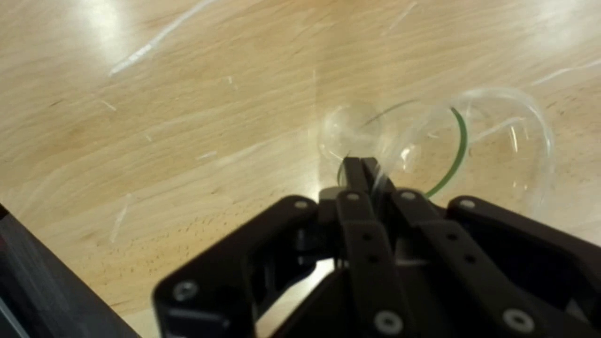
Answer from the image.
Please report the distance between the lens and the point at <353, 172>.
15.1 cm
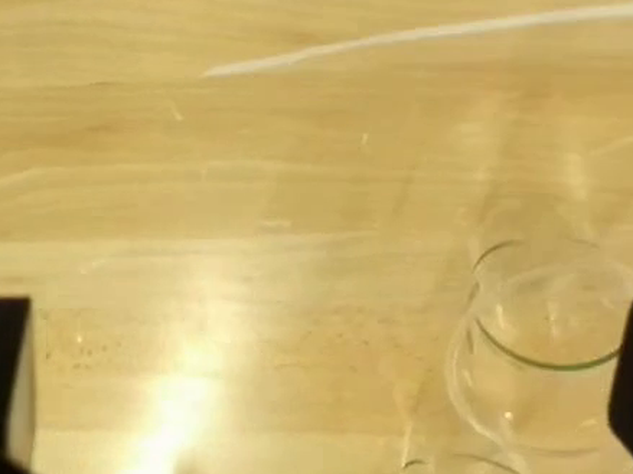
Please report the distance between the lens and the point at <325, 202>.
52.9 cm
